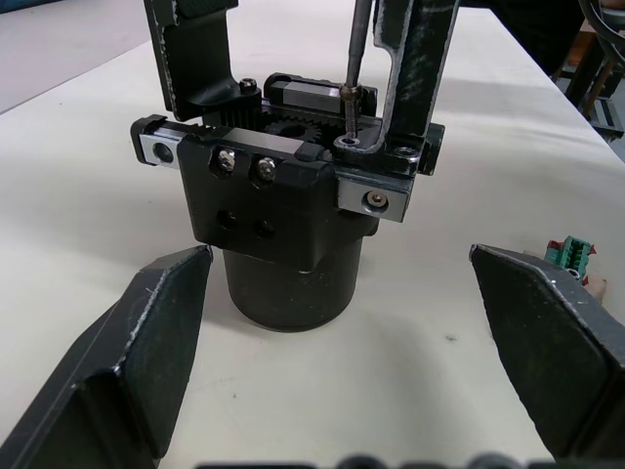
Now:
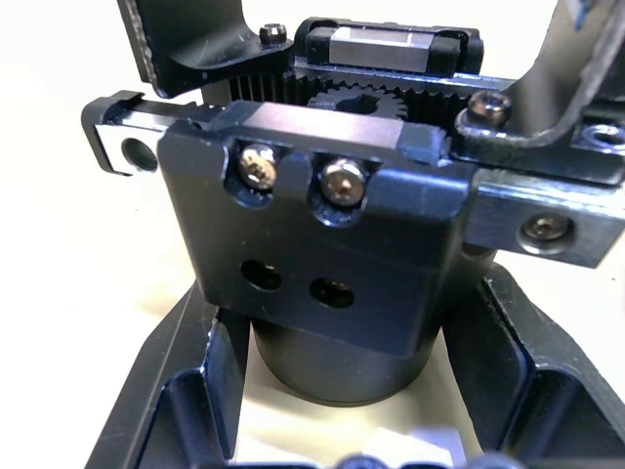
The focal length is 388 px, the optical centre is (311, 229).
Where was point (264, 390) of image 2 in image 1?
[229, 319]
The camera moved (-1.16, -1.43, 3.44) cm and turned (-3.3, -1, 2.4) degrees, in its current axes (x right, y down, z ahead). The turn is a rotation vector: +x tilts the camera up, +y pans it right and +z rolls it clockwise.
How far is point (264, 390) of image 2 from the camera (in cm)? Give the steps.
Match in image 1: (229, 319)
Lens distortion: small
With the camera's turn undone = (229, 319) rotated by (3.3, 1, -2.4) degrees = (240, 299)
Shift in y = 299 - 390 = -91 px
Pixels from centre = 299 - 229 = 70 px
Depth = (focal length * move down - pixels from centre * move ahead) / shift = (388 * (-1.43) - 70 * 3.44) / (-91) = (-554.84 - 240.8) / (-91) = -795.64 / (-91) = 8.7 cm
